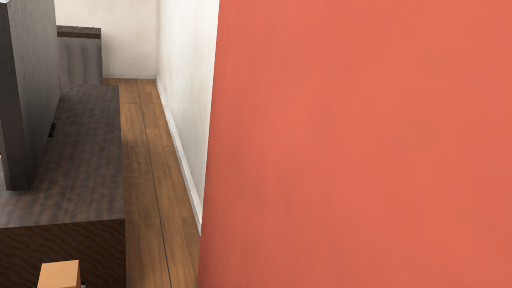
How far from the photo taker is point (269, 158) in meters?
1.099

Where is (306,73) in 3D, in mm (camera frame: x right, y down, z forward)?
(108, -150, 874)

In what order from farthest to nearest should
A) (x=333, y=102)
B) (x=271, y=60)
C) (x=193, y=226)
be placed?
(x=193, y=226) → (x=271, y=60) → (x=333, y=102)

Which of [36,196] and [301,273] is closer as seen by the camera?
[301,273]

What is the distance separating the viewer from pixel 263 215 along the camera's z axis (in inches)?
45.51

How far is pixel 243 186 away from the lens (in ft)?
4.375

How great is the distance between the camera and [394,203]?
1.988ft

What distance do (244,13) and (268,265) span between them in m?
0.759

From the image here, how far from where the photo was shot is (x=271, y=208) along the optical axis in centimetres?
109.4

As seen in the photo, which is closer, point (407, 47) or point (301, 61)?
point (407, 47)

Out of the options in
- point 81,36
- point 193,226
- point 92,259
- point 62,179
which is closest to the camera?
point 92,259

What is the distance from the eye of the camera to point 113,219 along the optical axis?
179.1 centimetres

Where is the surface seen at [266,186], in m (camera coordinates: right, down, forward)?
(0.029, 0.117, 1.127)

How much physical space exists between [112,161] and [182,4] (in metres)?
1.518

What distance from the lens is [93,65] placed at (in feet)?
14.564

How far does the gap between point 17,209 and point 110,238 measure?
0.408 meters

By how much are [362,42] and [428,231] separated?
1.038 feet

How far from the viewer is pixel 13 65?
1618mm

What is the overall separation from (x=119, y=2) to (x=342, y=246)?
453.6 cm

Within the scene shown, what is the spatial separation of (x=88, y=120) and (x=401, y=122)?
2.443 metres

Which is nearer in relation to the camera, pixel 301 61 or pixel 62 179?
pixel 301 61

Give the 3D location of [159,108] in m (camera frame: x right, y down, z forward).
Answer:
(-0.999, -0.367, 4.243)

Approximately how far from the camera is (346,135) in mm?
728
